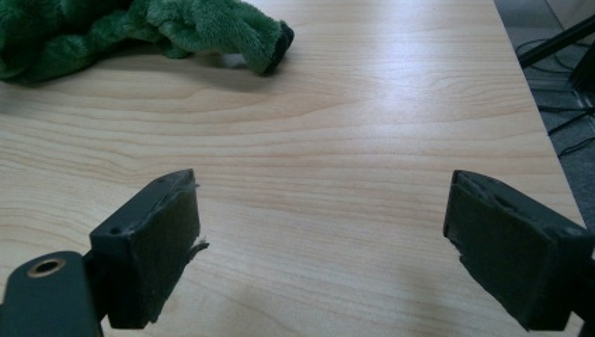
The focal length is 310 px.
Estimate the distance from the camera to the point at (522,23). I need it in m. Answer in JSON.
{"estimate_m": 1.431}
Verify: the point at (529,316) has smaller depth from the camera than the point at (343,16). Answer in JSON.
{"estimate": true}
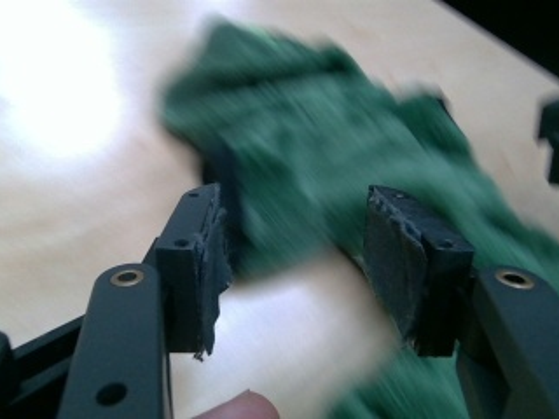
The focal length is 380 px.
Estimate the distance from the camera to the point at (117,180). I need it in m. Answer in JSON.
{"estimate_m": 0.163}
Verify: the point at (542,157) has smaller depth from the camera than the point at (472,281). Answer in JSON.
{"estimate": false}
